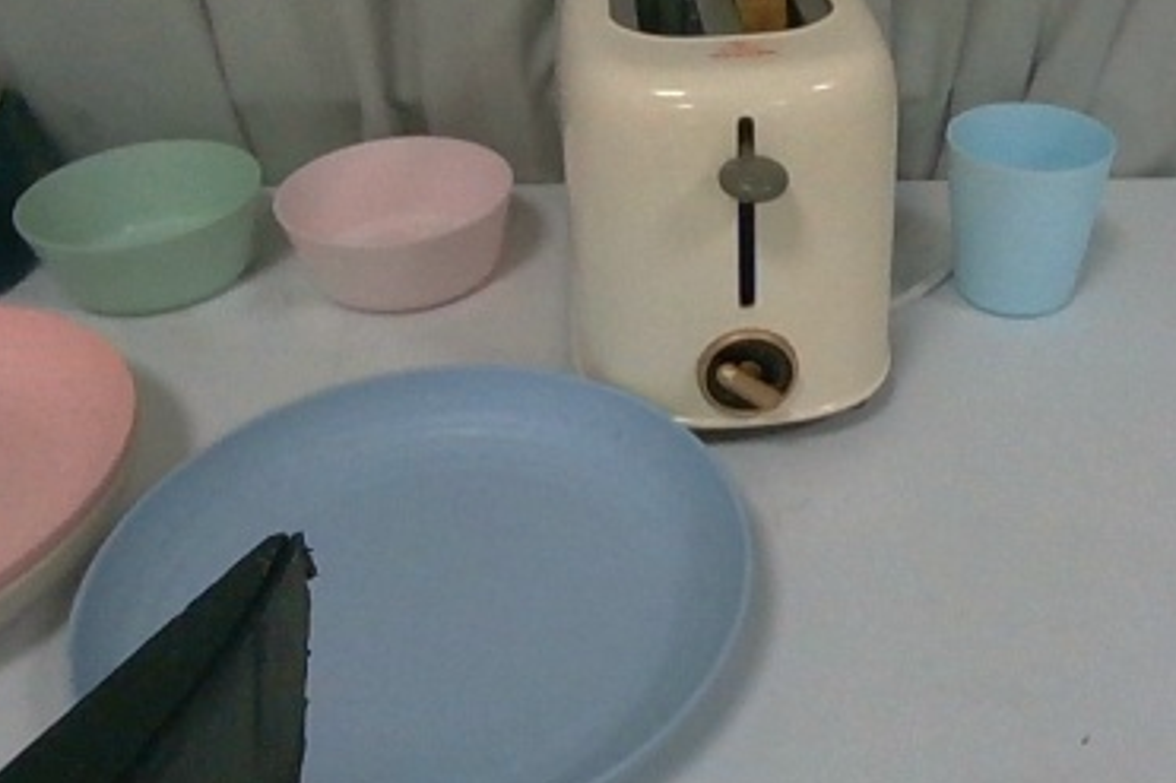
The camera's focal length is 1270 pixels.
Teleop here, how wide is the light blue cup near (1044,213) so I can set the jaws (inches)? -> I'd estimate 2.6 inches.
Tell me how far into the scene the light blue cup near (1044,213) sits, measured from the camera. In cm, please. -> About 56.6 centimeters.
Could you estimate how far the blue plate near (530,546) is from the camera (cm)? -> The depth is 47.0 centimeters.
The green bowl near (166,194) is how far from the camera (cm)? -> Estimated at 68.0 centimeters.
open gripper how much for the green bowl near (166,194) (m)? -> My estimate is 0.113 meters.
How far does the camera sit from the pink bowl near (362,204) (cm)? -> About 67.5 centimeters.
